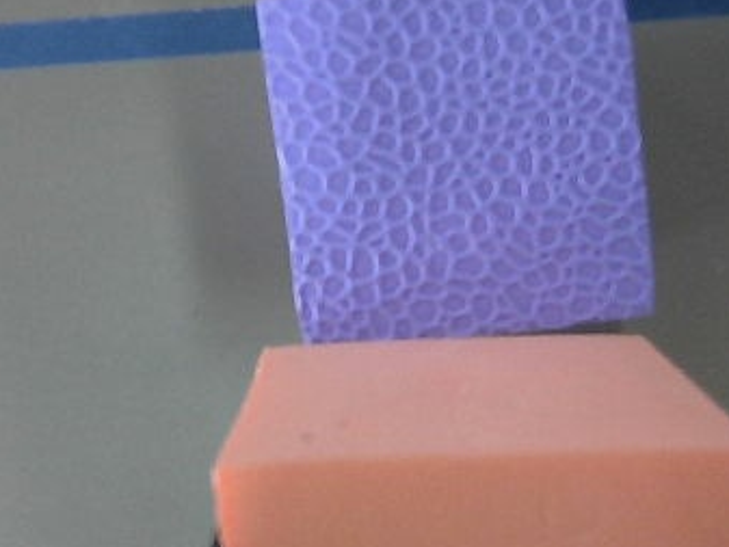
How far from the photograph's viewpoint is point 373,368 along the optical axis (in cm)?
14.9

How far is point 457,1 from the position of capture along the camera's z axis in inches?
6.24

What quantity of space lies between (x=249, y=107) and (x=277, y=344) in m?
0.05

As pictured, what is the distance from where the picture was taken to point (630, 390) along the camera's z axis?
13.7 cm

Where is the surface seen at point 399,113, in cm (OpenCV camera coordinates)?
(0.6, -2.5, 16.1)

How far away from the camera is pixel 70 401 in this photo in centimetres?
23.6

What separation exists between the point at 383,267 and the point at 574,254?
0.101ft

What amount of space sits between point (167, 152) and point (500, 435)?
0.13m

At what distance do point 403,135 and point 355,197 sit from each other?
0.01 m

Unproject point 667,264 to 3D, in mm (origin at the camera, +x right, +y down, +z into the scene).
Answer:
(68, -2, 225)

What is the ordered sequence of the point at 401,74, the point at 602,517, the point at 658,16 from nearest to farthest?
the point at 602,517, the point at 401,74, the point at 658,16

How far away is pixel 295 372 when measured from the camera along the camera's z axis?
149mm

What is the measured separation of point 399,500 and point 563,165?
0.224ft

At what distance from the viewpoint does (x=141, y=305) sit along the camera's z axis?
9.13 inches

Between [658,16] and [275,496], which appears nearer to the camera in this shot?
[275,496]

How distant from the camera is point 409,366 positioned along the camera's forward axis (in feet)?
0.49

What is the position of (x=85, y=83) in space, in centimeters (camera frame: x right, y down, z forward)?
(-6.2, -4.2, 22.6)

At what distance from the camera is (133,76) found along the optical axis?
22.6cm

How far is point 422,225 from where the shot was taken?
163mm

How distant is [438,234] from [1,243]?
4.58 inches

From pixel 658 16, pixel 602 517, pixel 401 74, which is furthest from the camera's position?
pixel 658 16

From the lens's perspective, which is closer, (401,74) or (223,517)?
(223,517)

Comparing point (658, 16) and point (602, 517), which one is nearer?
point (602, 517)
